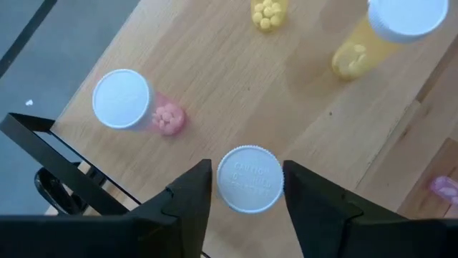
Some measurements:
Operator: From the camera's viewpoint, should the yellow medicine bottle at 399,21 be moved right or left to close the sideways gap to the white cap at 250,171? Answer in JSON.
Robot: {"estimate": "left"}
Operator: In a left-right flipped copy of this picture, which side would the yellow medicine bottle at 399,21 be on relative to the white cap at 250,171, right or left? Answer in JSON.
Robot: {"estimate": "left"}
